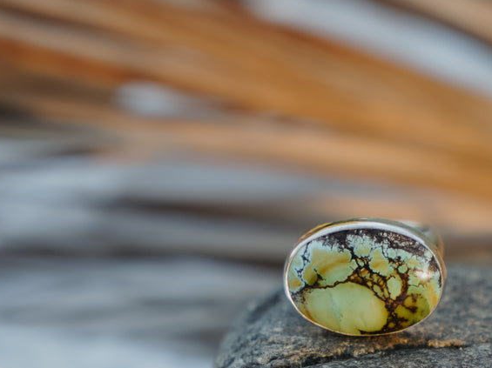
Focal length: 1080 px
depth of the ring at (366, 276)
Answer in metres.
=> about 0.13 m
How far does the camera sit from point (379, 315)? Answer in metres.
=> about 0.13 m
